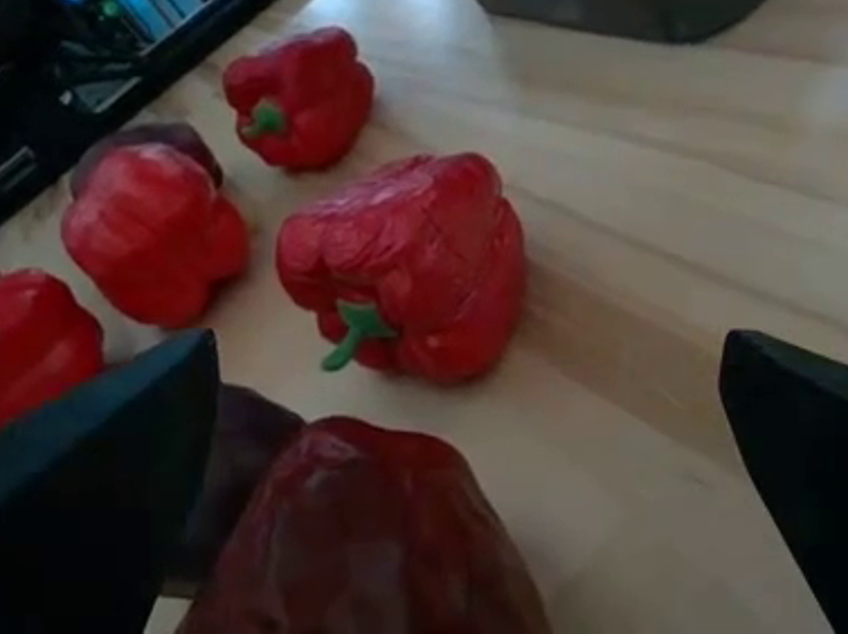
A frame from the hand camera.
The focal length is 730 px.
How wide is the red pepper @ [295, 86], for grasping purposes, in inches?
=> roughly 3.0 in
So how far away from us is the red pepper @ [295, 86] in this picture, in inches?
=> Looks like 14.2 in.
